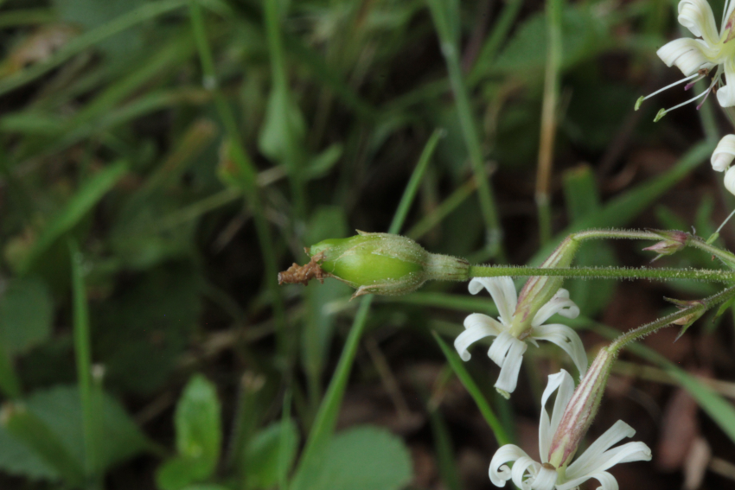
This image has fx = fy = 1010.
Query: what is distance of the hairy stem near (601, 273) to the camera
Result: 127 mm
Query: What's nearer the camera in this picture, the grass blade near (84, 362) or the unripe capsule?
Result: the unripe capsule
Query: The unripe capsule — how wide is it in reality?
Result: 7 mm
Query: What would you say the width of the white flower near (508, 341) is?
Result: 16 mm
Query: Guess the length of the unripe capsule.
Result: 24 mm
